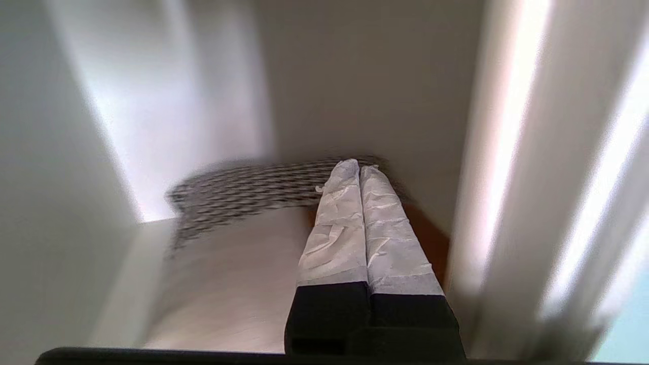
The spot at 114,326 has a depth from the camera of 0.435 metres.
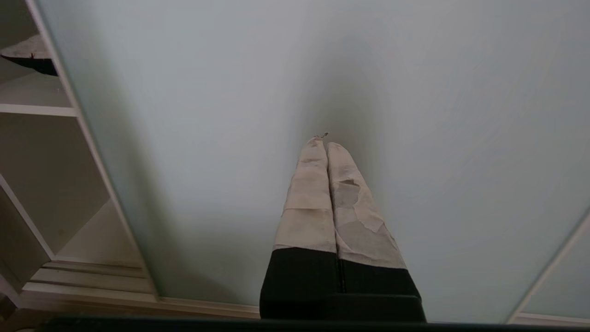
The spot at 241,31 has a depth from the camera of 0.414 metres.
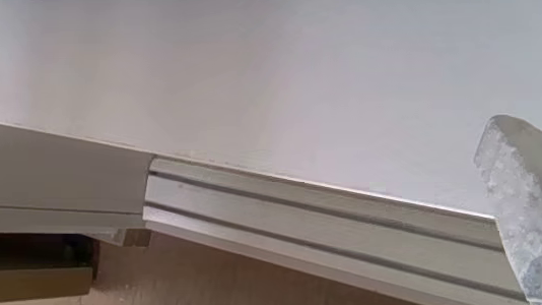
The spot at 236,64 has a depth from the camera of 0.271 metres.
